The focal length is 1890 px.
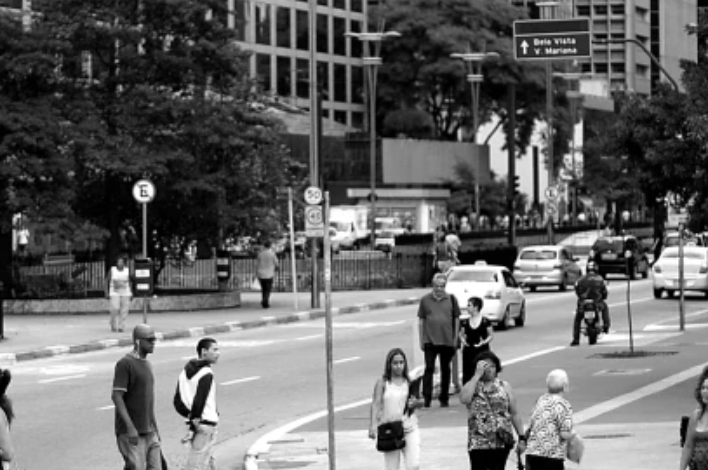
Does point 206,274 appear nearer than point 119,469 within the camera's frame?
No

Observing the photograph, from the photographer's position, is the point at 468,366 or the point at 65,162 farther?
the point at 65,162

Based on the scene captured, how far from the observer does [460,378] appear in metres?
31.3

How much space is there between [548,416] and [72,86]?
123 feet

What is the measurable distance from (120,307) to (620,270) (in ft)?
103

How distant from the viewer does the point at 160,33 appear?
5332 cm

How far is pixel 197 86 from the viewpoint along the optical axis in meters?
53.4

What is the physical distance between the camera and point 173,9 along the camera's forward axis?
52.8 m

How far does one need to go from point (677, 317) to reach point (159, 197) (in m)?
14.5

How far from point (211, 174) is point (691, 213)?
2411 cm

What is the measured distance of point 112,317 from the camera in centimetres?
4375

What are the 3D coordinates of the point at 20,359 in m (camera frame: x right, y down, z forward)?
(-6.57, 2.45, 37.14)

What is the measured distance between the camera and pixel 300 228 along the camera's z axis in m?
65.4

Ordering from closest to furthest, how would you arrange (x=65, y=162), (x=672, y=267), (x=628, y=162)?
(x=628, y=162), (x=65, y=162), (x=672, y=267)

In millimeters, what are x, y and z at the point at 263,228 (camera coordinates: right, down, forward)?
(-2556, -172, 53412)

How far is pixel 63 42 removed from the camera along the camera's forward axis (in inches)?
2002

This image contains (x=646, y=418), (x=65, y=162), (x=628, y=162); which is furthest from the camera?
(x=65, y=162)

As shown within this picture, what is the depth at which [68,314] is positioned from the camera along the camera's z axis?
51.1m

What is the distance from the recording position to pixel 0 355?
37195 mm

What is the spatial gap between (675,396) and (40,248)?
47432 mm

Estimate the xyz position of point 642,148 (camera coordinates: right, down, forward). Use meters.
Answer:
(5.14, -1.54, 33.77)

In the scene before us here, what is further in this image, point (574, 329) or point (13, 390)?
point (574, 329)

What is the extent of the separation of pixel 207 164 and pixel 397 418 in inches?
1376
